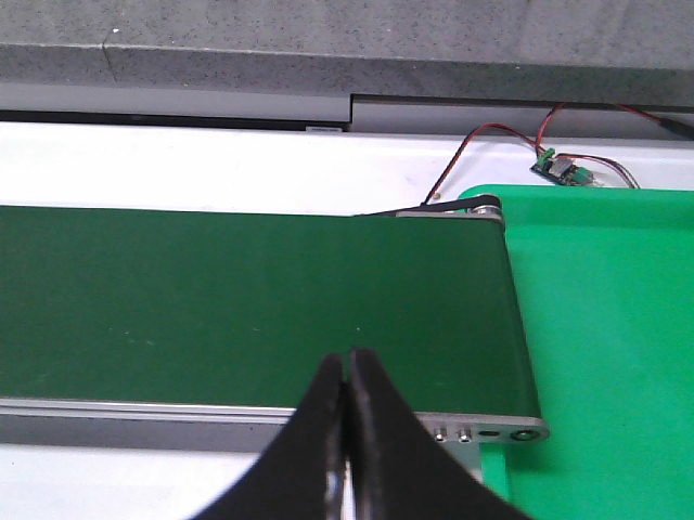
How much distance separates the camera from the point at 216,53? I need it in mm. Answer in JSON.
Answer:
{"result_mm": 487}
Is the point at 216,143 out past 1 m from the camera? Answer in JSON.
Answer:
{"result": false}
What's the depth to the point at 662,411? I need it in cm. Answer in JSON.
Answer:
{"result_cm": 36}
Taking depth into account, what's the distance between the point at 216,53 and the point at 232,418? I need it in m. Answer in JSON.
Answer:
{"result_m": 0.33}
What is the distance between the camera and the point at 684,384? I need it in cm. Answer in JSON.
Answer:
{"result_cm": 37}
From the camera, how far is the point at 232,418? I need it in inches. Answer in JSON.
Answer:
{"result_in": 12}
